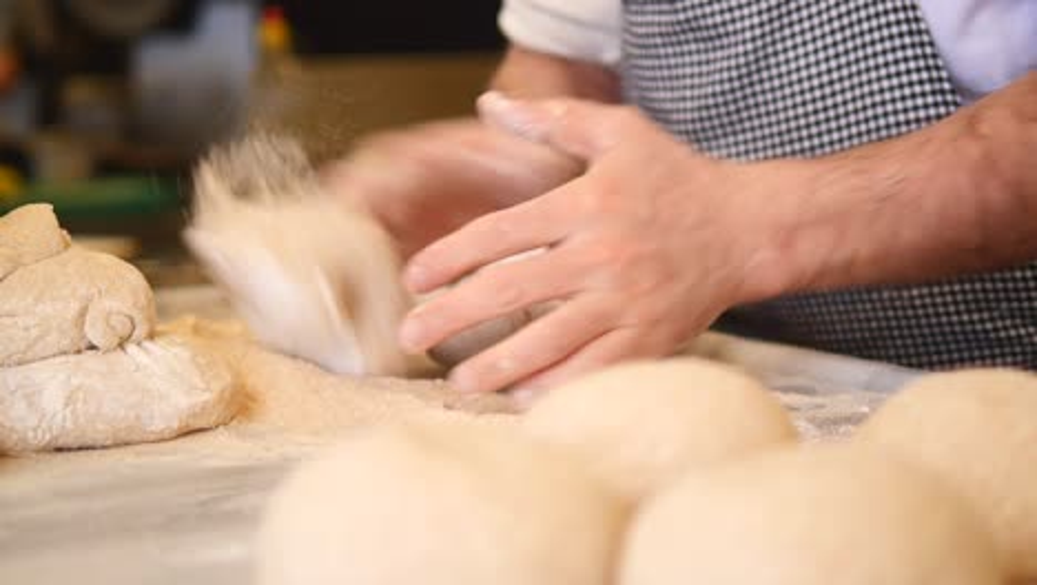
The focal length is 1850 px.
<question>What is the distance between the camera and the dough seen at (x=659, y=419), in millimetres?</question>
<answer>The depth is 771 millimetres.</answer>
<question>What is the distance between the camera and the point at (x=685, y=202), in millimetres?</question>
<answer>The depth is 1140 millimetres.</answer>
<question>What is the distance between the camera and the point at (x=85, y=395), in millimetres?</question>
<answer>The depth is 1056 millimetres.</answer>
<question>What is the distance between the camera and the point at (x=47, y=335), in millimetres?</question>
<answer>The depth is 1053 millimetres.</answer>
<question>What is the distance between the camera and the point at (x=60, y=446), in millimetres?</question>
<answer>The depth is 1062 millimetres.</answer>
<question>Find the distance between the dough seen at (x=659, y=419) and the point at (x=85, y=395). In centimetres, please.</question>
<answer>Looks like 41.8 centimetres.</answer>
